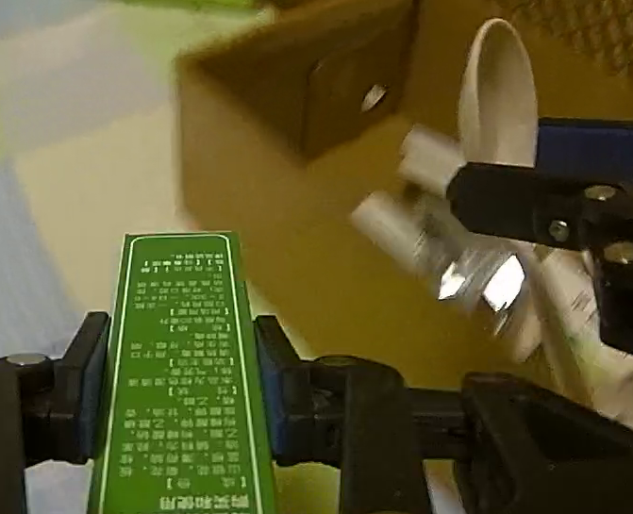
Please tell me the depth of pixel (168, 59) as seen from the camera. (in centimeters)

58.1 cm

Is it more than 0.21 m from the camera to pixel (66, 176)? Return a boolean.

True

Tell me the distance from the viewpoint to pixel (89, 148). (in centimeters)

49.8 cm

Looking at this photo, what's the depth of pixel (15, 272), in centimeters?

41.3 cm

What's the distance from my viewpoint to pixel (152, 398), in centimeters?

11.9 cm

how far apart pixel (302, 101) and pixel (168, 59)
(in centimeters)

18.1 cm

